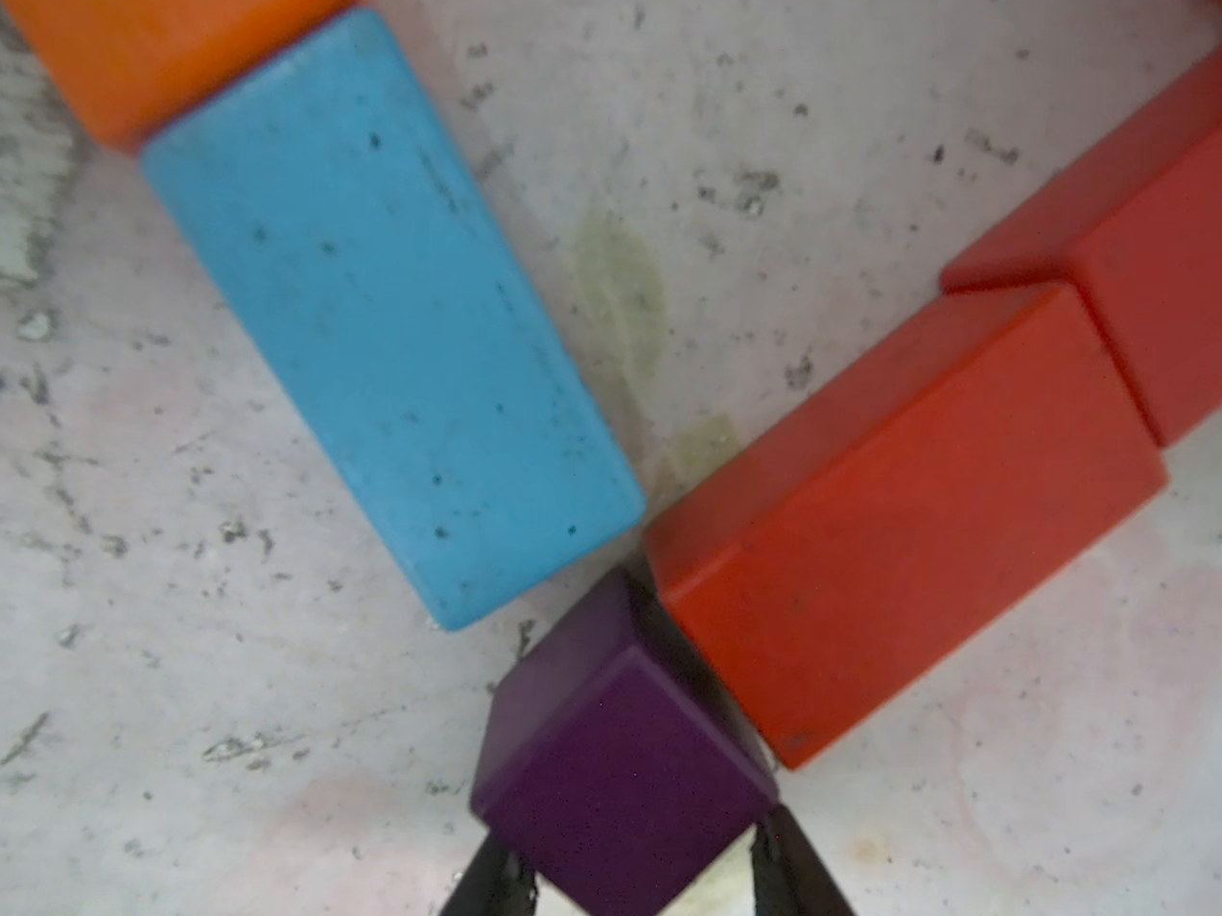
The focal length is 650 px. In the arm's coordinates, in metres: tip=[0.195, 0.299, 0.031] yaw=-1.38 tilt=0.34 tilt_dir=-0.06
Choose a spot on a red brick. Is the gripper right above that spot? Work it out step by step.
Red brick: pixel (902, 533)
Where the gripper would land: (640, 848)
Offset right in the image ≈ 0.030 m
Offset up in the image ≈ 0.047 m
Image right, in the arm's axes = (cos(yaw), sin(yaw)) = (cos(-1.38), sin(-1.38)) = (0.190, -0.982)
Image up, in the arm's axes = (-sin(yaw), cos(yaw)) = (0.982, 0.190)
Move = offset right × image right + offset up × image up = 0.030 × (0.190, -0.982) + 0.047 × (0.982, 0.190) = (0.052, -0.021) m
Target = tip + move = (0.195, 0.299) + (0.052, -0.021) = (0.247, 0.278) m
Length of the move = √(0.052² + (-0.021)²) = 0.056 m
Lined up (within 0.02 m)? 0.056 ≥ 0.02, so no
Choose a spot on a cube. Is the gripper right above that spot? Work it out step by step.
Cube: pixel (621, 771)
Where the gripper would land: (640, 848)
Offset right in the image ≈ -0.004 m
Offset up in the image ≈ 0.018 m
Image right, in the arm's axes = (cos(yaw), sin(yaw)) = (cos(-1.38), sin(-1.38)) = (0.190, -0.982)
Image up, in the arm's axes = (-sin(yaw), cos(yaw)) = (0.982, 0.190)
Move = offset right × image right + offset up × image up = -0.004 × (0.190, -0.982) + 0.018 × (0.982, 0.190) = (0.017, 0.007) m
Target = tip + move = (0.195, 0.299) + (0.017, 0.007) = (0.212, 0.306) m
Length of the move = √(0.017² + 0.007²) = 0.018 m
Lined up (within 0.02 m)? 0.018 < 0.02, so yes
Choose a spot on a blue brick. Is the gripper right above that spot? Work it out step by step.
Blue brick: pixel (382, 314)
Where the gripper would land: (640, 848)
Offset right in the image ≈ -0.029 m
Offset up in the image ≈ 0.070 m
Image right, in the arm's axes = (cos(yaw), sin(yaw)) = (cos(-1.38), sin(-1.38)) = (0.190, -0.982)
Image up, in the arm's axes = (-sin(yaw), cos(yaw)) = (0.982, 0.190)
Move = offset right × image right + offset up × image up = -0.029 × (0.190, -0.982) + 0.070 × (0.982, 0.190) = (0.063, 0.042) m
Target = tip + move = (0.195, 0.299) + (0.063, 0.042) = (0.258, 0.341) m
Length of the move = √(0.063² + 0.042²) = 0.076 m
Lined up (within 0.02 m)? 0.076 ≥ 0.02, so no
